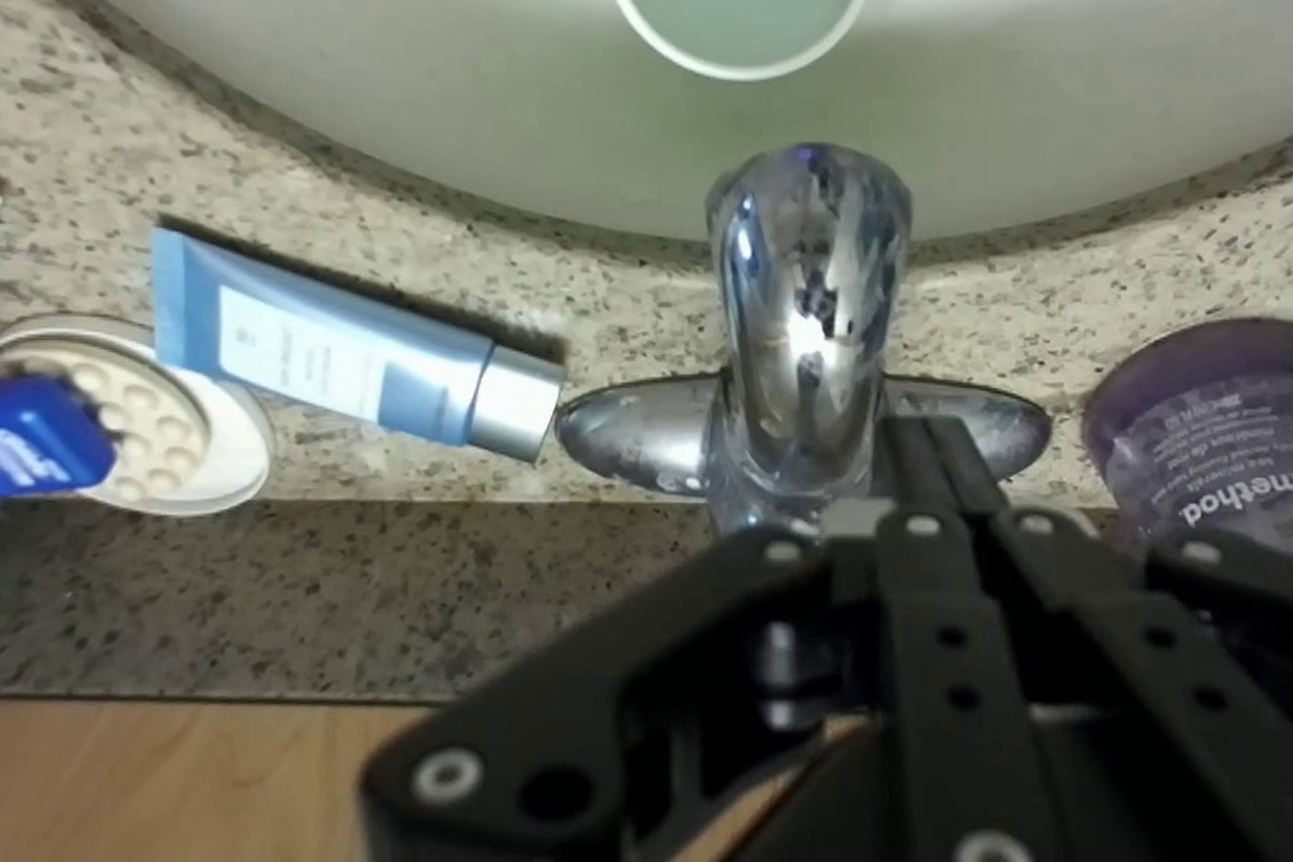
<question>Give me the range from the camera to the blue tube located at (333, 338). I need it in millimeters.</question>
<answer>Roughly 286 millimeters from the viewpoint.</answer>
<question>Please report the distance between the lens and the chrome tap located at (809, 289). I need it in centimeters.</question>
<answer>It's about 20.0 centimeters away.</answer>
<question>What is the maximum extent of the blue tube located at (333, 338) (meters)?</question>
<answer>It comes to about 0.119 meters.</answer>
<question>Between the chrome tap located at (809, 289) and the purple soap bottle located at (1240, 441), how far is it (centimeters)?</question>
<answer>Looks like 14.8 centimeters.</answer>
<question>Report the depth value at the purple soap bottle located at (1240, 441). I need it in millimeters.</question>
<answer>Somewhere near 273 millimeters.</answer>
